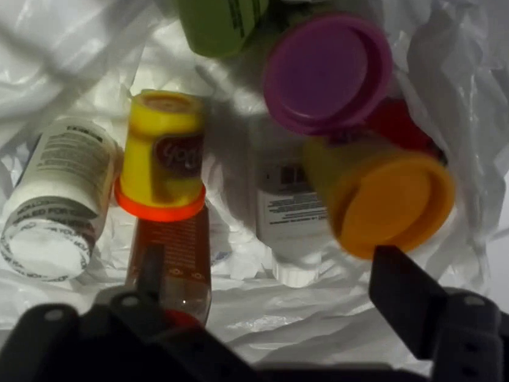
the white bottle width (centimeters): 4.4
the magenta-lidded pot at (325, 72) width (centimeters): 5.1
more distant: the orange-lidded pot at (396, 203) or the red-orange lid: red-orange lid
depth order the white bottle vs the white labelled container - farther: white labelled container
the magenta-lidded pot at (325, 72) vs the red-capped jar farther: red-capped jar
true length of the white bottle (centimeters): 8.9
